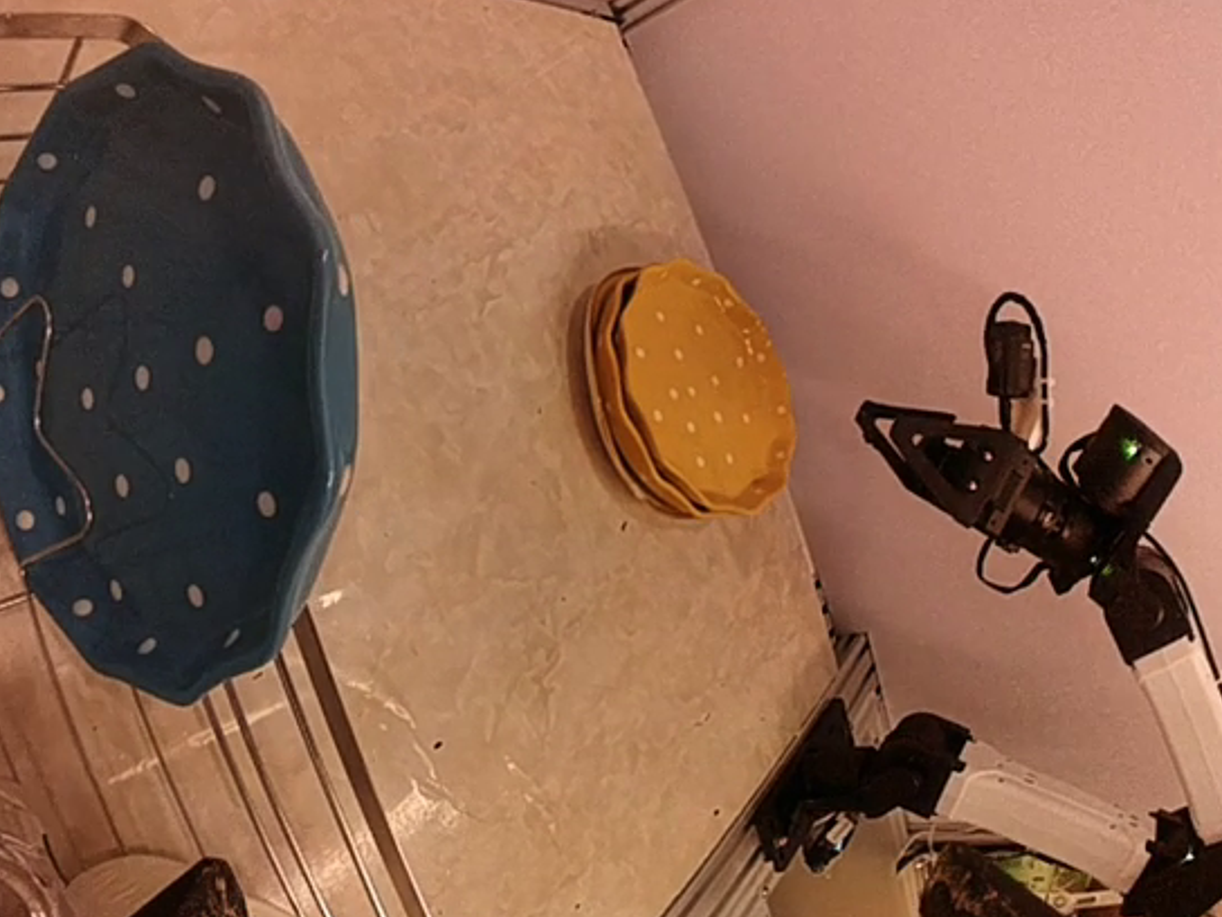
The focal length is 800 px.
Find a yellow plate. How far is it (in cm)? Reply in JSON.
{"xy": [701, 374], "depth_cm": 57.8}
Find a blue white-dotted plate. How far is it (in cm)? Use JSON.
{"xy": [162, 216], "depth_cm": 19.6}
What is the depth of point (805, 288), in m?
0.751
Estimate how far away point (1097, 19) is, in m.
0.487
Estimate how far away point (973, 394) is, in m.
0.683
